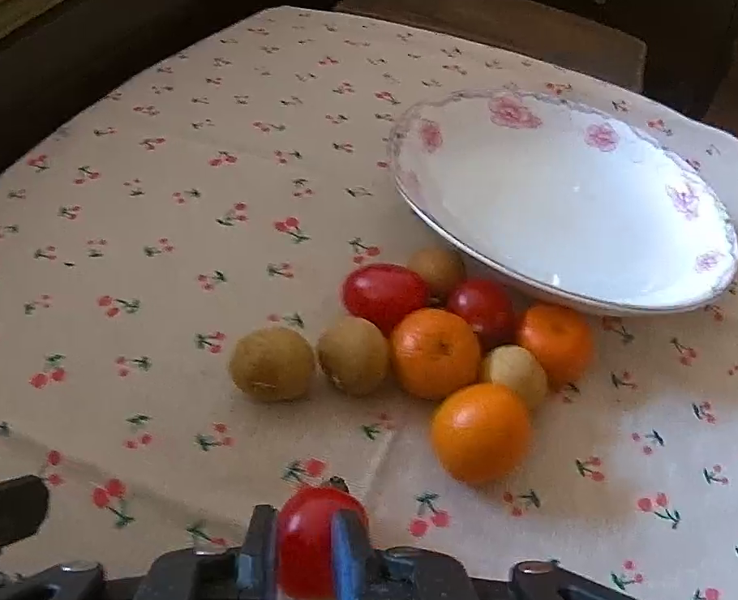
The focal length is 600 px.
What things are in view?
Flowered white dish, oranges, red tomato-like fruits, round brown fruits, tablecloth, gripper

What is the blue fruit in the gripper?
The fruit in the gripper is red, not blue, and looks like a small tomato.

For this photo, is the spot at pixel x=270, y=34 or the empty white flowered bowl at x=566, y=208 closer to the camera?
The empty white flowered bowl at x=566, y=208 sits closer.

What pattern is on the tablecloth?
It has a scattered print of small red cherries with green leaves.

